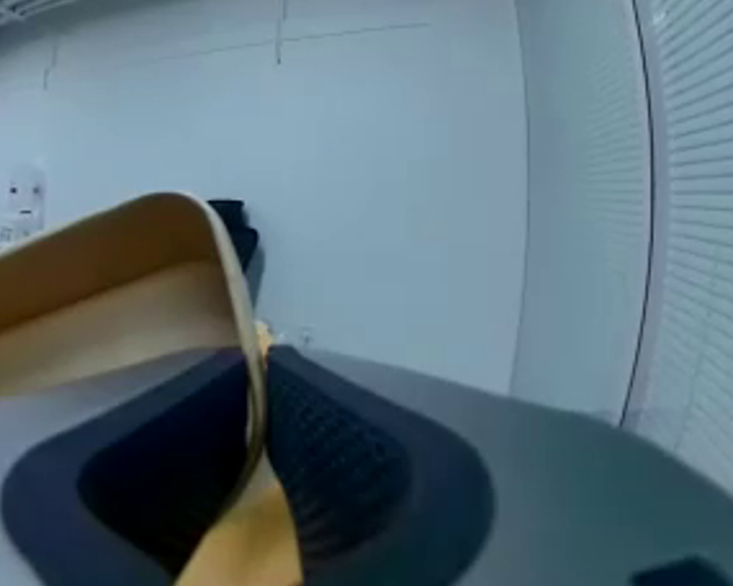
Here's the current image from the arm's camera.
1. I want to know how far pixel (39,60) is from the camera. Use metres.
2.271 metres
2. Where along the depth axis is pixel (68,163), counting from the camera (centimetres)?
243.6 centimetres
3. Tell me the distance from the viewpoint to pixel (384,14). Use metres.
1.859 metres
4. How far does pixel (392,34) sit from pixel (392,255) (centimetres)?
124.0 centimetres
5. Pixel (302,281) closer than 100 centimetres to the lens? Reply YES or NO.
NO
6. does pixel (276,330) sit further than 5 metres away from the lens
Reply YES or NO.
NO
